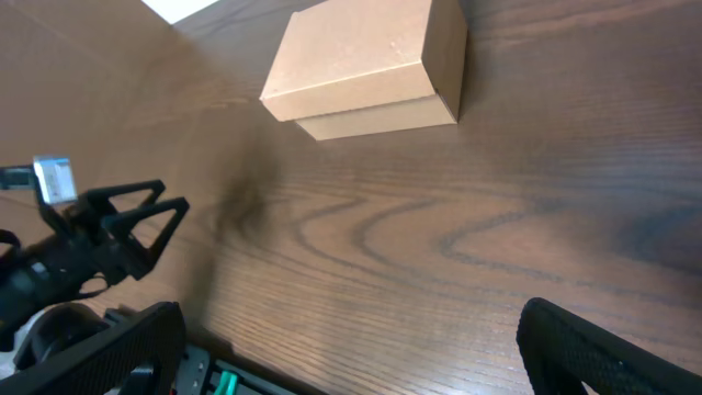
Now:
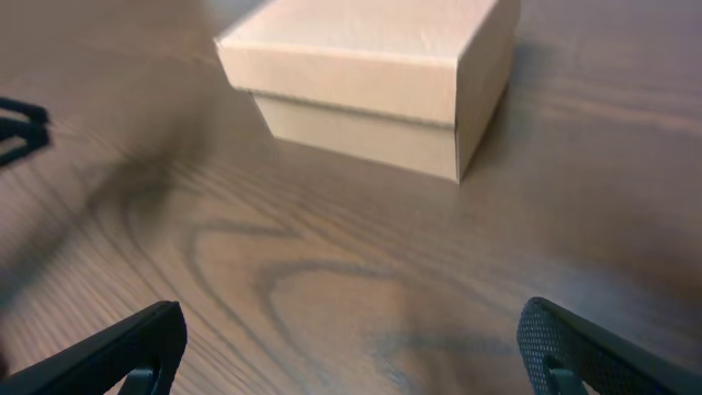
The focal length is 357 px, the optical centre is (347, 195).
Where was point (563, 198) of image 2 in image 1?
[529, 106]
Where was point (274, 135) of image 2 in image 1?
[318, 139]
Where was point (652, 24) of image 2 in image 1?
out of view
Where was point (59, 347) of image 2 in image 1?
[256, 323]
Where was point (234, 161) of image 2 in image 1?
[298, 169]
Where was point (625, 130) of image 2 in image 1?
[561, 36]
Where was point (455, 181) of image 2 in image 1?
[454, 123]
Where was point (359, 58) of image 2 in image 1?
[360, 77]
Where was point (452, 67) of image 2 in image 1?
[419, 62]
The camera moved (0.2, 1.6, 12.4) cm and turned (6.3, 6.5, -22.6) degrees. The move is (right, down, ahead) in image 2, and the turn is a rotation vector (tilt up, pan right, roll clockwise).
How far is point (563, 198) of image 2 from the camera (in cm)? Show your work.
Same point in image 1: (529, 106)
Lens distortion: small
With the camera's turn undone = (529, 106) rotated by (-6.3, -6.5, 22.6) degrees = (491, 213)
Shift in x = 491 − 563 = -72 px
Pixels from centre = 491 − 347 = 144 px
Depth = (focal length × move right − pixels from centre × move ahead) ÷ shift = (357 × 0.2 − 144 × 12.4) ÷ (-72) = (71.4 − 1785.6) ÷ (-72) = -1714.2 ÷ (-72) = 23.8 cm
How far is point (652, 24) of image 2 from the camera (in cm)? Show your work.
Same point in image 1: out of view, so can't triangulate
Depth ≈ 32.6 cm
